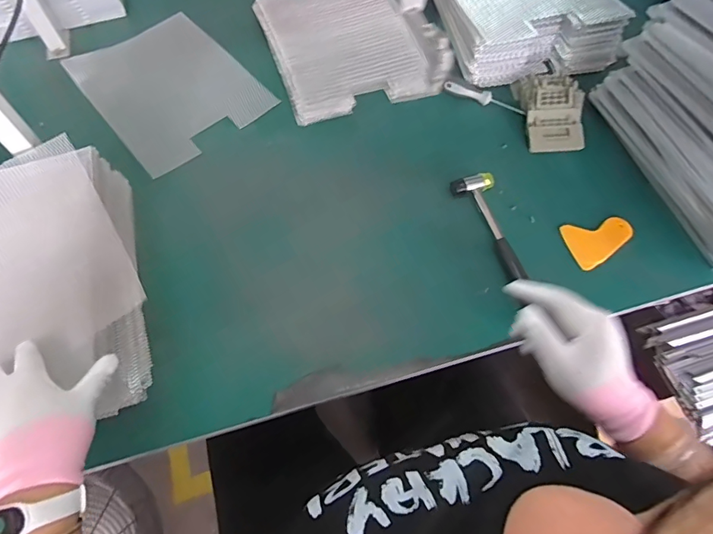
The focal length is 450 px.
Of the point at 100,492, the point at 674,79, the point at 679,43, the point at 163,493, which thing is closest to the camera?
the point at 679,43

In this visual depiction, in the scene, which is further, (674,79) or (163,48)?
(163,48)

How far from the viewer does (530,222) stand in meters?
0.664

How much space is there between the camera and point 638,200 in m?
0.688

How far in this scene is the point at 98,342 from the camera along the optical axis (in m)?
0.472

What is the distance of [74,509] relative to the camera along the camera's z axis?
34.5cm

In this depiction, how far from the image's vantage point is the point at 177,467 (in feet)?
3.795

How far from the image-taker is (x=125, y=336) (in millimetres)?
530

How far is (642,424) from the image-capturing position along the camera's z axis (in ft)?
1.355

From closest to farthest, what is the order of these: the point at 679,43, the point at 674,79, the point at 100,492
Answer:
the point at 679,43 < the point at 674,79 < the point at 100,492

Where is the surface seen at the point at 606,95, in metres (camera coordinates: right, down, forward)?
(0.386, -0.269, 0.705)

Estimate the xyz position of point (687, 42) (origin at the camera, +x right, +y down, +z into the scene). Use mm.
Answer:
(378, -261, 523)

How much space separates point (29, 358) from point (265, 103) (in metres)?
0.517

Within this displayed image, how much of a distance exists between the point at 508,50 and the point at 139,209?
640mm

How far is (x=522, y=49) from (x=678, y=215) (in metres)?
0.351

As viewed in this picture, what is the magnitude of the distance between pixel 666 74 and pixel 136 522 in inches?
49.90

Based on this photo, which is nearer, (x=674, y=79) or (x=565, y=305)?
(x=565, y=305)

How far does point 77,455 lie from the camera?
367mm

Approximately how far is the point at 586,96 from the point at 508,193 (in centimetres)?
22.7

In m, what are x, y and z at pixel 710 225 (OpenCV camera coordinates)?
(0.461, -0.057, 0.612)

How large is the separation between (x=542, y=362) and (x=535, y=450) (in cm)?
11.5

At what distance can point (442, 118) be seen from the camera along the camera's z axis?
728mm

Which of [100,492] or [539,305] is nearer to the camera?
[539,305]
